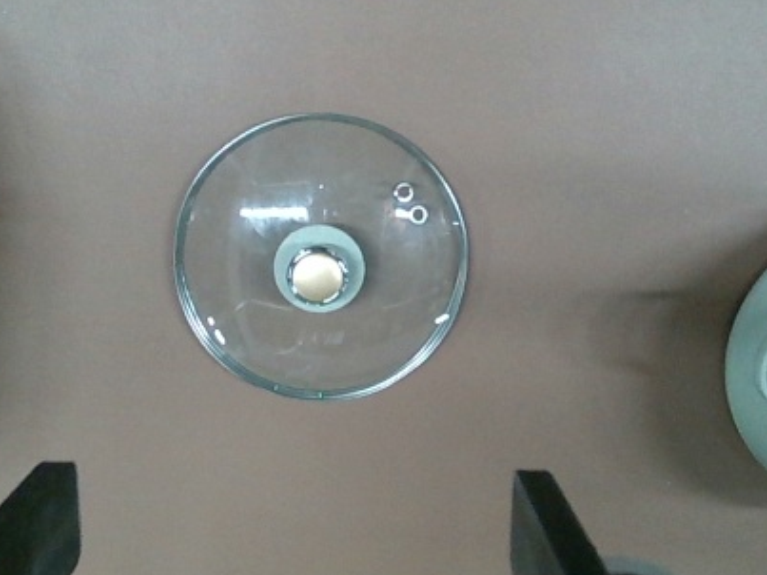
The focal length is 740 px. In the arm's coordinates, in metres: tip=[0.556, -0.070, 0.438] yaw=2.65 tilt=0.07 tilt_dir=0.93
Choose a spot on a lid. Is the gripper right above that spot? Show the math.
Lid: at (318, 254)
Where the gripper would land: (335, 227)
Error right in the picture ≈ -0.013 m
Error up in the picture ≈ -0.017 m
Picture right, in the arm's axes = (cos(yaw), sin(yaw)) = (cos(2.65), sin(2.65)) = (-0.882, 0.472)
Picture up, in the arm's axes = (-sin(yaw), cos(yaw)) = (-0.472, -0.882)
Move = error right × picture right + error up × picture up = -0.013 × (-0.882, 0.472) + (-0.017) × (-0.472, -0.882) = (0.019, 0.009) m
Goal = tip + move = (0.556, -0.070) + (0.019, 0.009) = (0.575, -0.061) m
Distance to move = √(0.019² + 0.009²) = 0.021 m
Lined up (within 0.02 m)? 0.021 ≥ 0.02, so no
